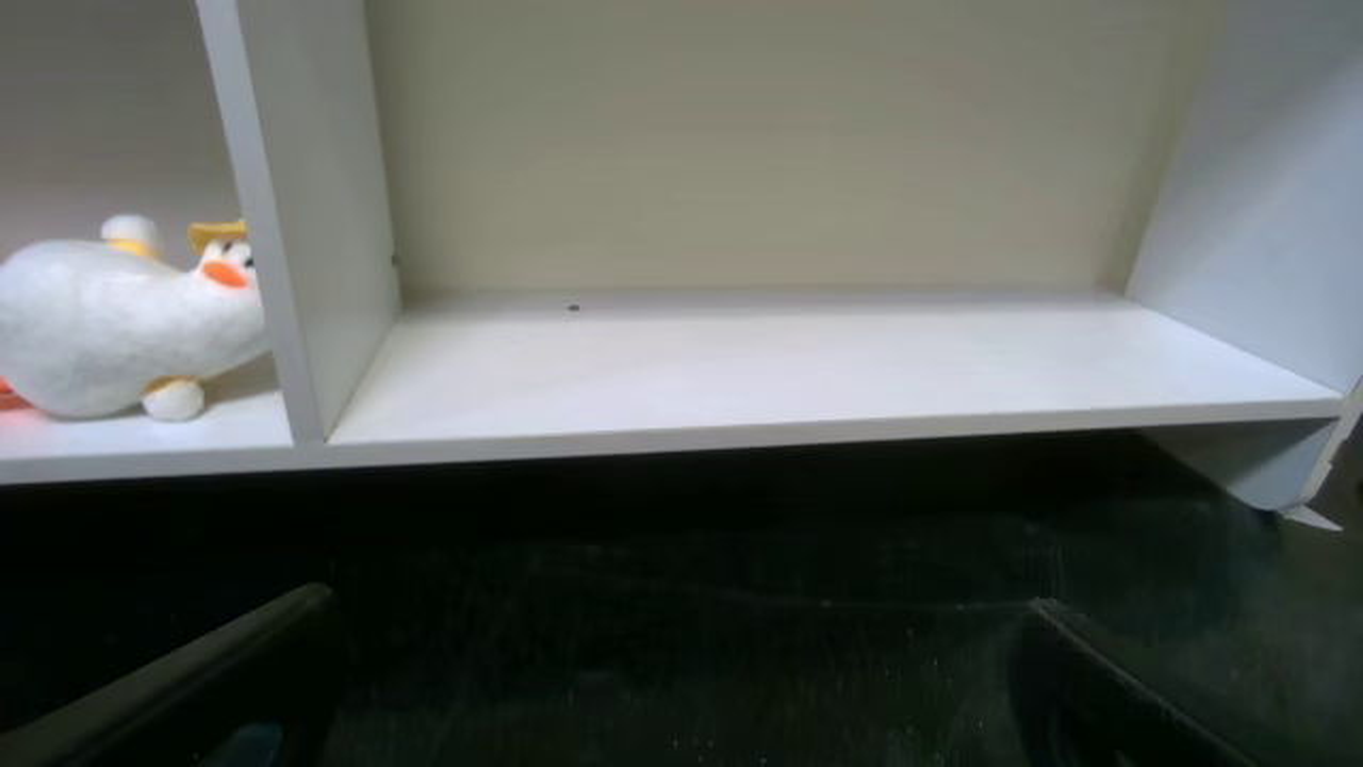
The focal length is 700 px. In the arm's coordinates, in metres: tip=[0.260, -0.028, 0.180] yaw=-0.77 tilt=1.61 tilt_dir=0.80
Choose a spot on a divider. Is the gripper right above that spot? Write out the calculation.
Divider: pixel (301, 214)
Where the gripper would land: below the image
Error right in the image: about -0.155 m
Error up in the image: about 0.203 m
Image right, in the arm's axes = (cos(yaw), sin(yaw)) = (cos(-0.77), sin(-0.77)) = (0.718, -0.696)
Image up, in the arm's axes = (-sin(yaw), cos(yaw)) = (0.696, 0.718)
Move = error right * image right + error up * image up = -0.155 * (0.718, -0.696) + 0.203 * (0.696, 0.718) = (0.030, 0.254) m
Goal = tip + move = (0.260, -0.028) + (0.030, 0.254) = (0.290, 0.226) m
Length of the move = sqrt(0.030^2 + 0.254^2) = 0.256 m
Lined up (within 0.02 m)? 0.256 >= 0.02, so no
